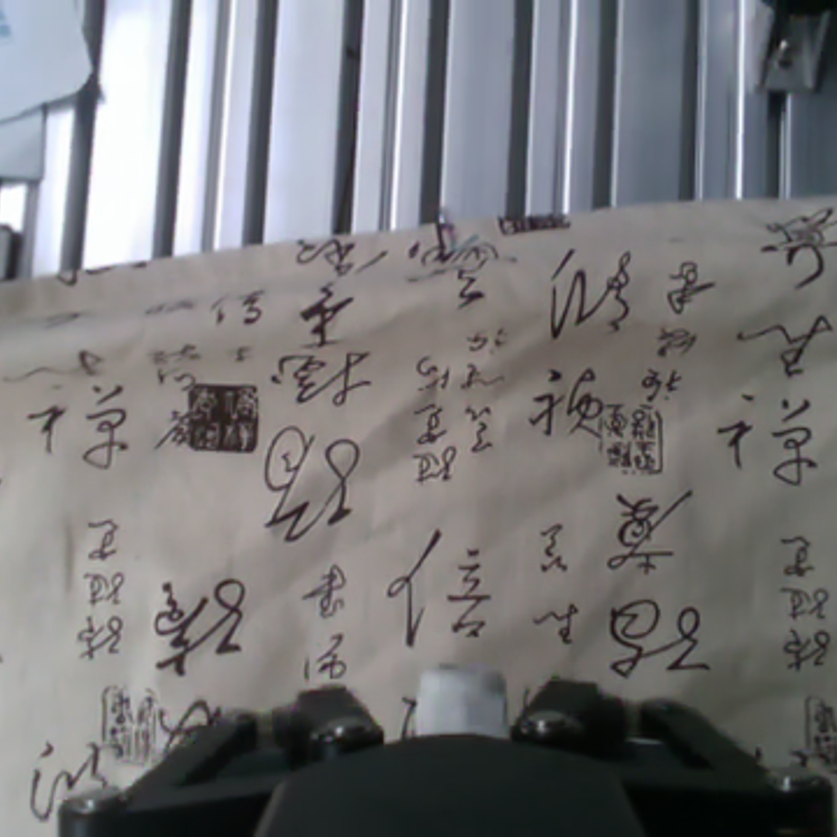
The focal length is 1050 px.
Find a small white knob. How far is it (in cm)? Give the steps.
Position in the image: (459, 696)
Opposite edges: (417, 700), (506, 702)
Size in the image = √((506 - 417)² + (702 - 700)²) = 89 px
Real size ≈ 2.4 cm
Depth = focal length × real size / size in the image = 1050 × 2.4 / 89 = 28.3 cm
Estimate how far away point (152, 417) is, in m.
0.46
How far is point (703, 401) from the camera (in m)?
0.47
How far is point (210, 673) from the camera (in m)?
0.44
